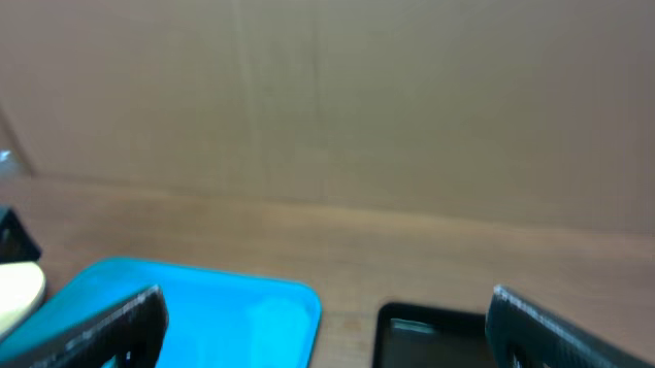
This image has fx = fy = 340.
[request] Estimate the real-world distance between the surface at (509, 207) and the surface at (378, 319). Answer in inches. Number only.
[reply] 14.5
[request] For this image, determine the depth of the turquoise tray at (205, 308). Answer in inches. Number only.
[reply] 19.6
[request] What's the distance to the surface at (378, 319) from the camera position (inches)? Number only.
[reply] 17.0
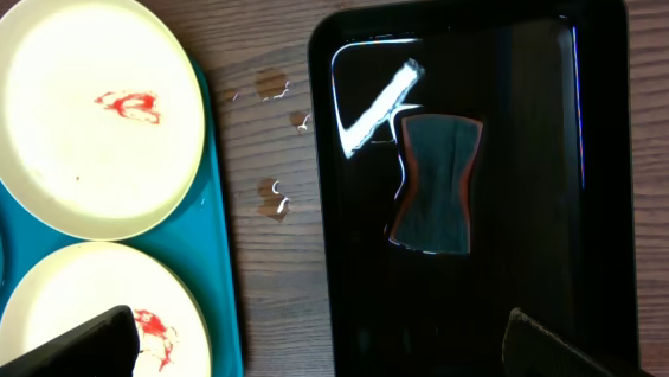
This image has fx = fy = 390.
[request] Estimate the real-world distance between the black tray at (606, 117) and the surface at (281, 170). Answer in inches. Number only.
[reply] 8.6
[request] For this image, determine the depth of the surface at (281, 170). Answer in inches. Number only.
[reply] 11.5
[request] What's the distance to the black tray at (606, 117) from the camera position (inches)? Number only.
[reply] 9.7
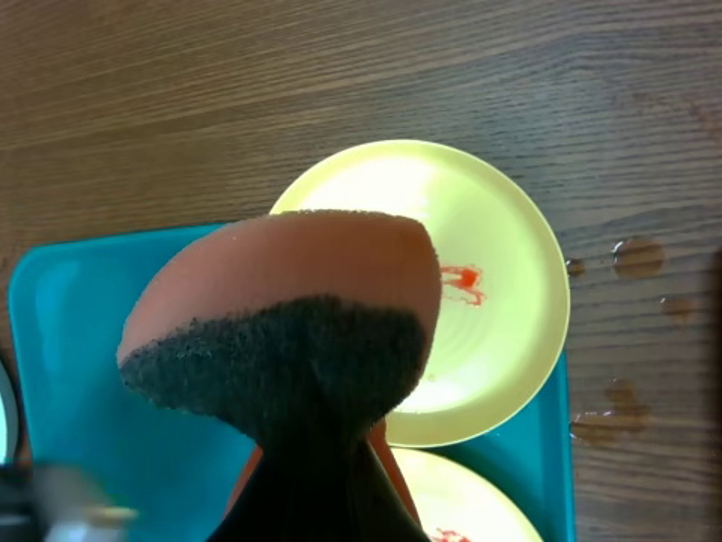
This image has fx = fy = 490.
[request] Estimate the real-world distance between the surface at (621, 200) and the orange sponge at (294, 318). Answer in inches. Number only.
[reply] 10.8
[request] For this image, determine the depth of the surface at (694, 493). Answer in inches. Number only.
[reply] 11.7
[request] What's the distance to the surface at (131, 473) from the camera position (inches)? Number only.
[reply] 15.1
